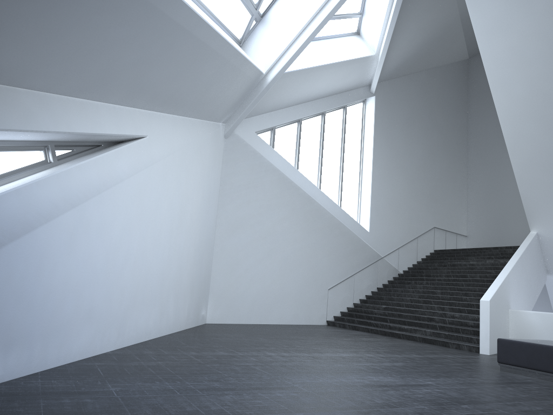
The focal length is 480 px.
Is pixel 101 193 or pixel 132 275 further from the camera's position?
pixel 132 275

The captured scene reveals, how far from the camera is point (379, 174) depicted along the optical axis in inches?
797

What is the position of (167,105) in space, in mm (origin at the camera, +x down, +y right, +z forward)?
(-2008, -2145, 9395)

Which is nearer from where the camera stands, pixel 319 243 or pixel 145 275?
pixel 145 275

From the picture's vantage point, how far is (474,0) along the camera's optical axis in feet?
37.9

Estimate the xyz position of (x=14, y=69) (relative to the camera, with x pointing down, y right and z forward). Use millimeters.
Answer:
(-1436, -2740, 5004)

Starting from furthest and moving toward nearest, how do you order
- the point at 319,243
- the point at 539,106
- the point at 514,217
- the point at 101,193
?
1. the point at 514,217
2. the point at 319,243
3. the point at 539,106
4. the point at 101,193

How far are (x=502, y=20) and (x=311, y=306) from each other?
10.5 metres

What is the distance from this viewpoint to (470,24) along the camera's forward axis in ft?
68.2

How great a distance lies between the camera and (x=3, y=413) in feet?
12.4

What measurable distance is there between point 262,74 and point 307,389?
952cm

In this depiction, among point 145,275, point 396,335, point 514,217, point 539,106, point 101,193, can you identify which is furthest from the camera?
point 514,217

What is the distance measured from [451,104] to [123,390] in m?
24.2

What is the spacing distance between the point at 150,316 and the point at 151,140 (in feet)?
10.9

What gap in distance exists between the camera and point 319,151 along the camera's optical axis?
1858cm

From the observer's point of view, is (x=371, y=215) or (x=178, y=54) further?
(x=371, y=215)

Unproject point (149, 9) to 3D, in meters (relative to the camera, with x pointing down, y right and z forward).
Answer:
(-2.48, -1.60, 6.03)

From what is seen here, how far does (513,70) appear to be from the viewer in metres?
12.2

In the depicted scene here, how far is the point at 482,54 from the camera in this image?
12.5 m

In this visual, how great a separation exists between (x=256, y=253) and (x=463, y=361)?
7.40 meters

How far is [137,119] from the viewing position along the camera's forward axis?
27.4 ft

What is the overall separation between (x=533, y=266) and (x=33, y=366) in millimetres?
15002

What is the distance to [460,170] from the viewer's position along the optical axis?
25393 millimetres
